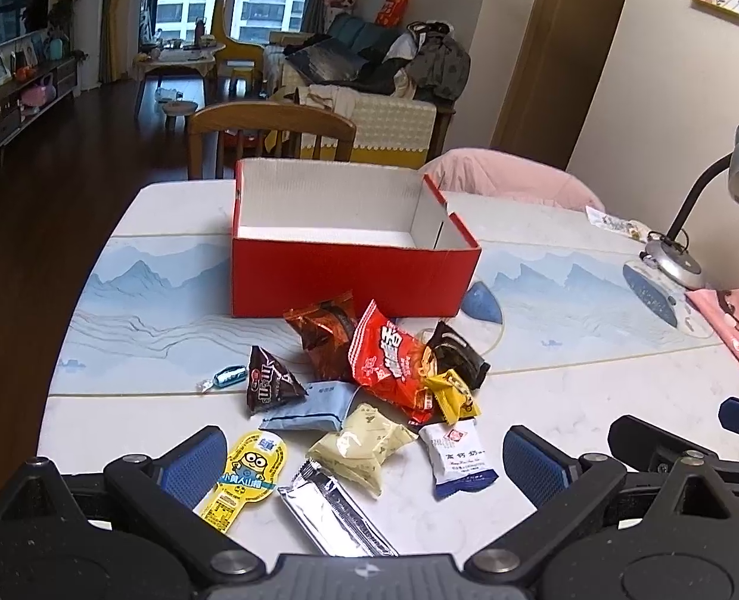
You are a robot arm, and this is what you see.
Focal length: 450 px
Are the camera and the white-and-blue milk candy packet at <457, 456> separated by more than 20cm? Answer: yes
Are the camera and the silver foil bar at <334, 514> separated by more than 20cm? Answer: yes
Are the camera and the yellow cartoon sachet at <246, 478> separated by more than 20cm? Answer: yes
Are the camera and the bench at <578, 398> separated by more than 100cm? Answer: no
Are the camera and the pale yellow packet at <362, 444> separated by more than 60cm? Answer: no
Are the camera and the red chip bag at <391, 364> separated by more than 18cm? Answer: yes
